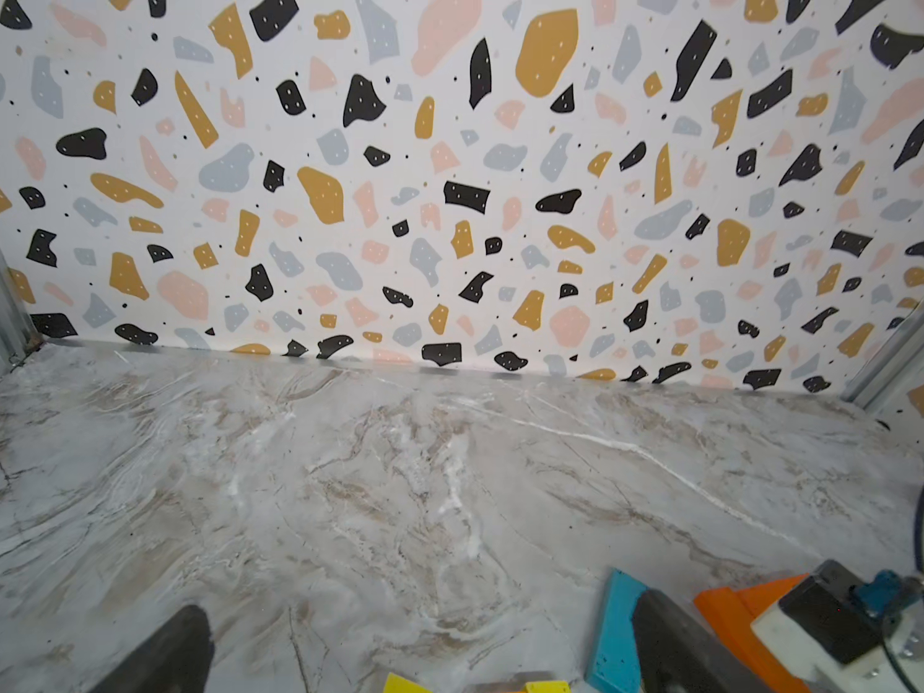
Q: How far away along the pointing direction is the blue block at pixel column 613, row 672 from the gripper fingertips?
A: Approximately 108 millimeters.
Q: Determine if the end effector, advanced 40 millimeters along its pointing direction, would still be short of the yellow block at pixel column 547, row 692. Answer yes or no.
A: Yes.
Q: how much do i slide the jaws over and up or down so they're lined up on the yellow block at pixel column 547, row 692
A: 91 millimeters right, 198 millimeters down.
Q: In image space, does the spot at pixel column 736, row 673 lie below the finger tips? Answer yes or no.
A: Yes.
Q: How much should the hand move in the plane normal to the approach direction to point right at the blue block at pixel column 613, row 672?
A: 140 millimeters right, 201 millimeters down.
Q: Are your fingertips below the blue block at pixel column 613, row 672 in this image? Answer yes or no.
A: No.
